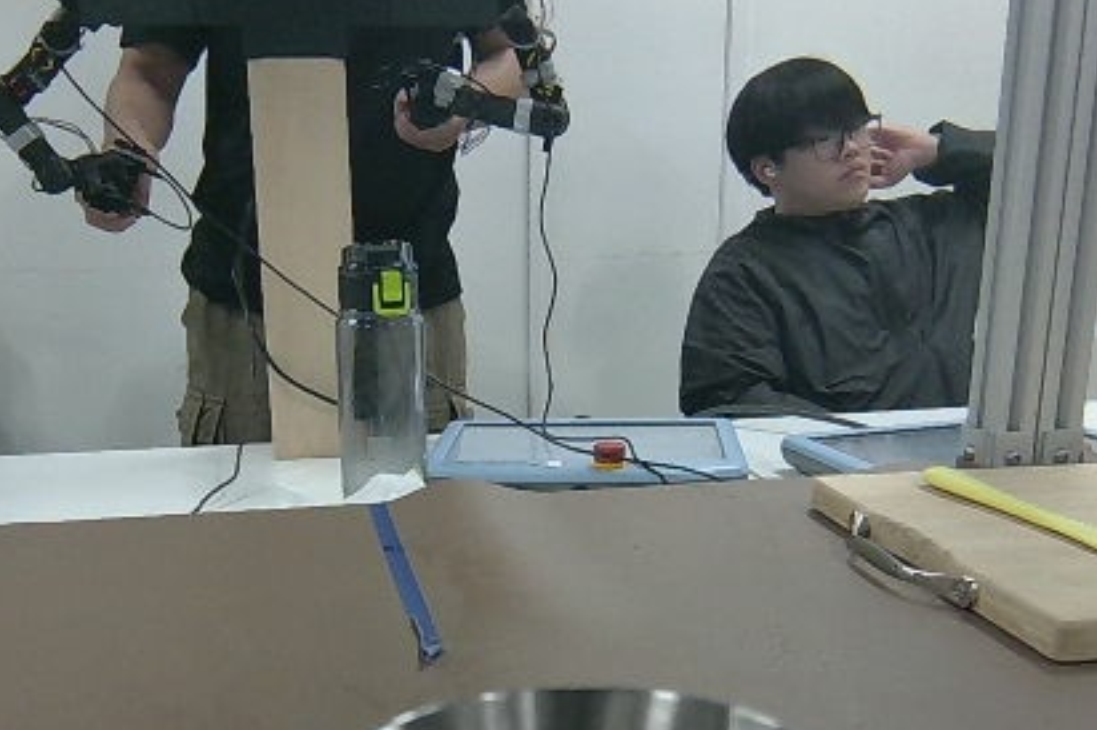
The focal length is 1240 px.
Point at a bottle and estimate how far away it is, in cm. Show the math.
Pixel: (382, 329)
Edge pixels: (377, 243), (383, 472)
Span in the image = sqrt((383 - 377)**2 + (472 - 243)**2) = 229 px
Physical span ~ 17.3 cm
Distance from the camera = focal length * physical span / span in the image = 1240 * 17.3 / 229 = 93.7 cm
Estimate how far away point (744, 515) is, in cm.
68.0
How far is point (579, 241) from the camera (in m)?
2.622
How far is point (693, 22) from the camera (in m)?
2.540
